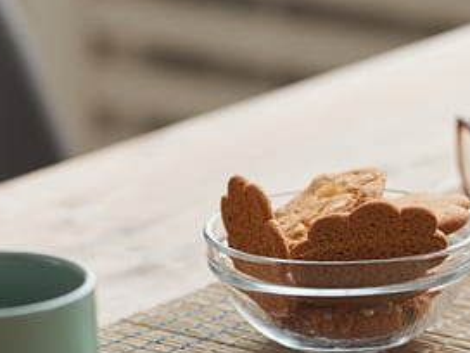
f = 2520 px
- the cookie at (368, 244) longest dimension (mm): 63
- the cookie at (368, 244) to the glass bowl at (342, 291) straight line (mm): 23
